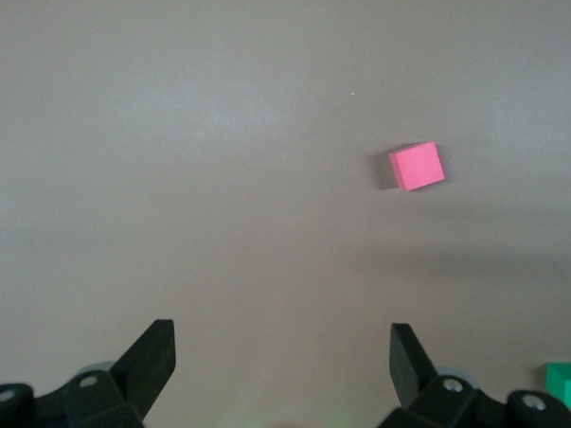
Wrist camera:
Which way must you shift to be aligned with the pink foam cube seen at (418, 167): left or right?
right

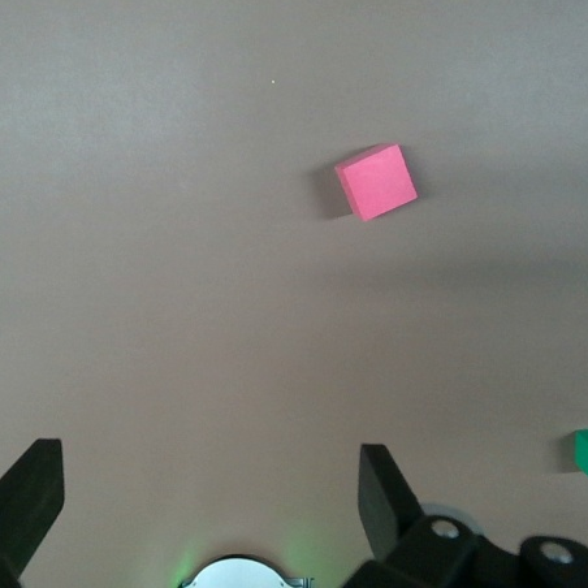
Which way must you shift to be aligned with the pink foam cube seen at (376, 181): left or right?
right

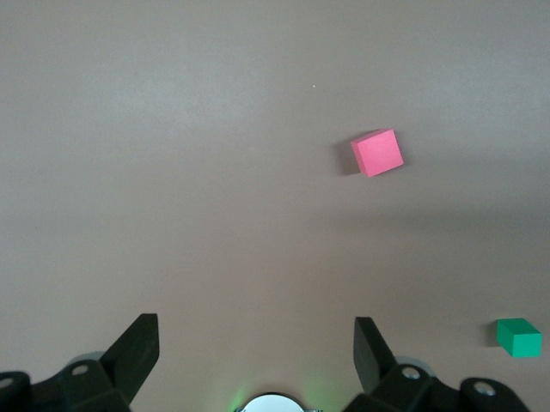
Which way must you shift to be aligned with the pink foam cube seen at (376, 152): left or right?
right

